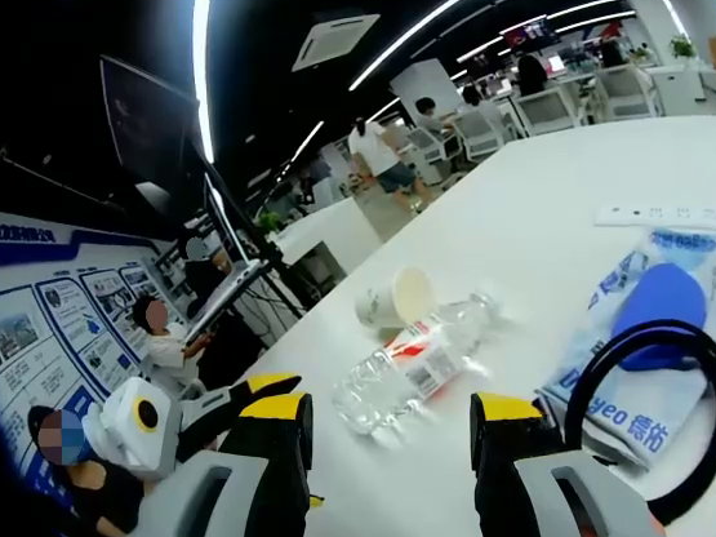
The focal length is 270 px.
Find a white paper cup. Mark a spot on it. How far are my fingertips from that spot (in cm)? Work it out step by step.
Where the fingertips would meet: pixel (411, 385), depth ≈ 12.8 cm
White paper cup: pixel (396, 302), depth ≈ 29.1 cm
Ahead = object depth − fingertip depth = 29.1 − 12.8 = 16.3 cm
Right of the fingertips ≈ -0.2 cm
Down from the fingertips ≈ -2.5 cm
Distance = √(ahead² + right² + down²) = √(16.3² + (-0.2)² + (-2.5)²) = 16.5 cm
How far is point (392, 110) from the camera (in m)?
4.595
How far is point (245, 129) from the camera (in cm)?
376.2
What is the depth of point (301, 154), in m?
4.799
